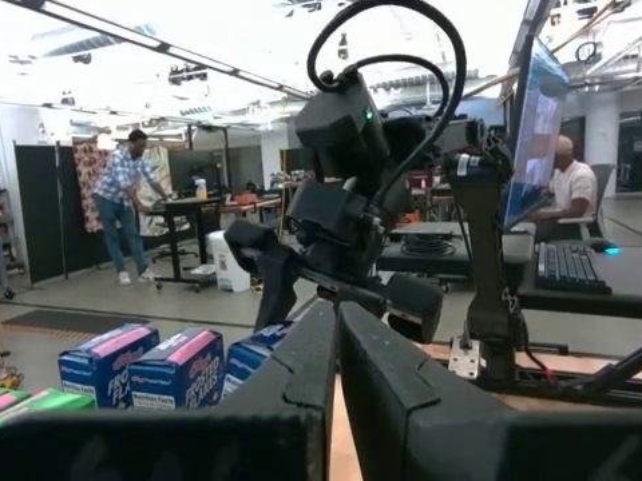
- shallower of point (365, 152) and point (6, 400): point (6, 400)
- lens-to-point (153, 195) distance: 480 centimetres
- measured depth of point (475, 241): 67 centimetres
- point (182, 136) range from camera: 566 centimetres
